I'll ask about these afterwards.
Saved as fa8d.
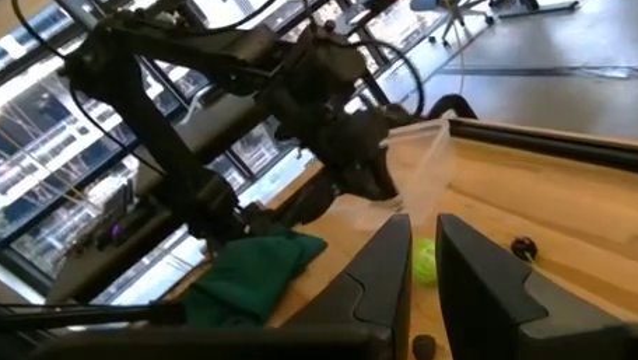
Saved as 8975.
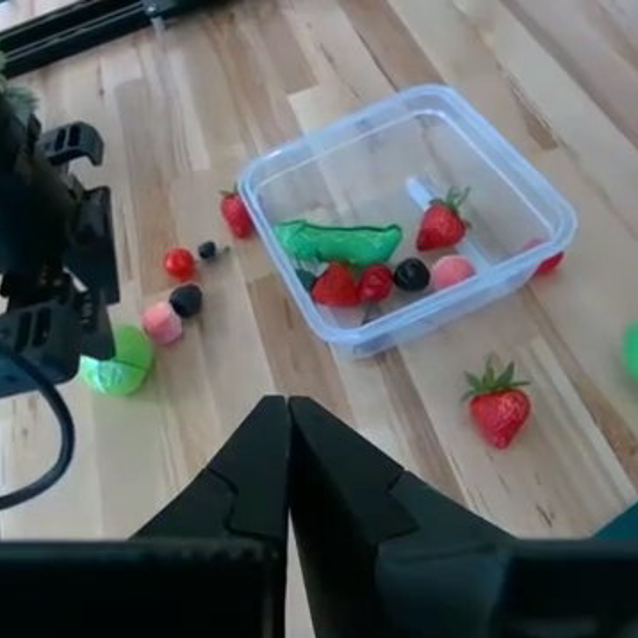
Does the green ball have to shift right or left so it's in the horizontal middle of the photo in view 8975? Right
